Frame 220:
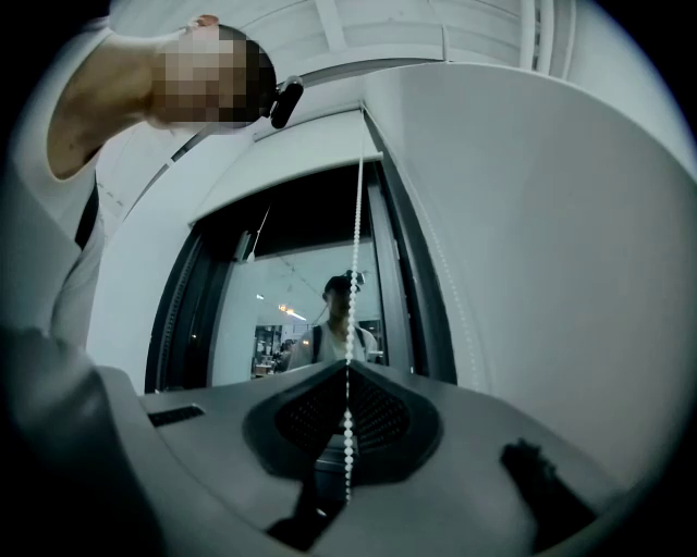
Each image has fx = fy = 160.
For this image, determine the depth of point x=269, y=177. 45.7 cm.
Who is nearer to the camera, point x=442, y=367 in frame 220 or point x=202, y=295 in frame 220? Point x=442, y=367 in frame 220.
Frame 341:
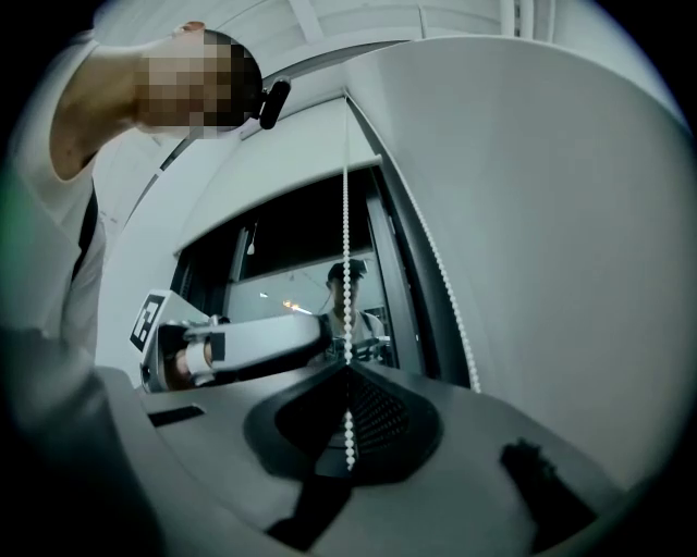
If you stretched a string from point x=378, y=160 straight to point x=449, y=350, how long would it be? 38.5 cm.
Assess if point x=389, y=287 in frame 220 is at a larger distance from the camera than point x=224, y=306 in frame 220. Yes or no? No.
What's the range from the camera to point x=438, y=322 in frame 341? 19.0 cm.
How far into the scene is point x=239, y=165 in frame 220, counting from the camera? 63.2 cm.
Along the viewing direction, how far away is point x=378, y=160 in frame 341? 31.9 cm.
